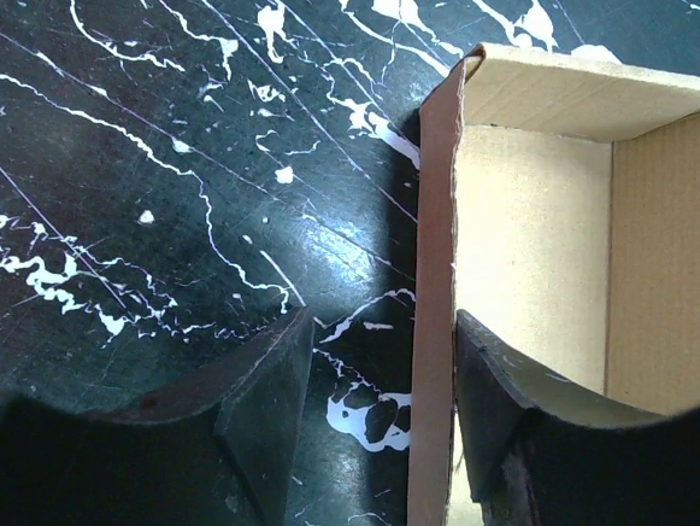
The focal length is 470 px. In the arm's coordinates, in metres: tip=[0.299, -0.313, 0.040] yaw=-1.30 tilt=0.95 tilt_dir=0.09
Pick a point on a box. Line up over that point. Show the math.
Box: at (593, 206)
Spot straight below the gripper: (361, 315)
Offset right in the image ≈ 0.099 m
Offset up in the image ≈ 0.045 m
Image right, in the arm's axes = (cos(yaw), sin(yaw)) = (cos(-1.30), sin(-1.30)) = (0.267, -0.964)
Image up, in the arm's axes = (-sin(yaw), cos(yaw)) = (0.964, 0.267)
Move = offset right × image right + offset up × image up = 0.099 × (0.267, -0.964) + 0.045 × (0.964, 0.267) = (0.070, -0.083) m
Goal = tip + move = (0.299, -0.313) + (0.070, -0.083) = (0.369, -0.396) m
Length of the move = √(0.070² + (-0.083)²) = 0.109 m
Lined up to begin with (within 0.02 m)? 0.109 ≥ 0.02, so no
